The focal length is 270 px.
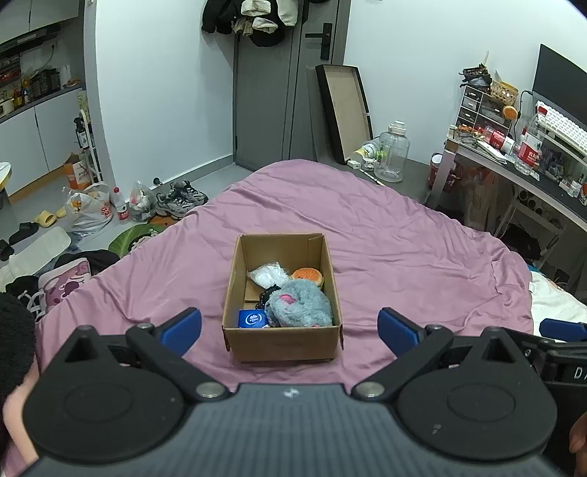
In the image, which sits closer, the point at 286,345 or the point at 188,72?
the point at 286,345

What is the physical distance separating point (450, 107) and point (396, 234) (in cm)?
78.0

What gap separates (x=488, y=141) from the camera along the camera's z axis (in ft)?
2.367

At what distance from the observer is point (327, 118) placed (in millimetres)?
972

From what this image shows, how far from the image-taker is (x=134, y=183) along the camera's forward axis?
1344 mm

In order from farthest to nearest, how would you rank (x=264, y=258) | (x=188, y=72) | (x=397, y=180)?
1. (x=188, y=72)
2. (x=397, y=180)
3. (x=264, y=258)

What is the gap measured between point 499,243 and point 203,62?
172.4 cm

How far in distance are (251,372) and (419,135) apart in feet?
3.982

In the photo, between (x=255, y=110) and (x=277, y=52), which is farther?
(x=255, y=110)

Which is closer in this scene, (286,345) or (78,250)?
(286,345)

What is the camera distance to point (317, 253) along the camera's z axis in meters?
0.501

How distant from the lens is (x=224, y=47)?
4.474 feet

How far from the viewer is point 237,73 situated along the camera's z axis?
5.020ft

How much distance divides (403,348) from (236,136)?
1971 millimetres

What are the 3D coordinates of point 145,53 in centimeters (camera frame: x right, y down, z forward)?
(-75.3, -99.3, 100.7)

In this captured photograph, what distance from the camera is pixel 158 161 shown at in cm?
143.5

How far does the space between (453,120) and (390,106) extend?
313 millimetres

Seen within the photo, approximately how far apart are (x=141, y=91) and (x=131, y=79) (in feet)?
0.328

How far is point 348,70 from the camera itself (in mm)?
1052

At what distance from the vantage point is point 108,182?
1.305m

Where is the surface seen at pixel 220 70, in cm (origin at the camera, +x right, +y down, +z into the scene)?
(-44.9, -111.6, 144.8)

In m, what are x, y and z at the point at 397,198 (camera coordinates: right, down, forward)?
(0.323, -0.142, 0.775)

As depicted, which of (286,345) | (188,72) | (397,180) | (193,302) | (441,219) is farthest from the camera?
(188,72)
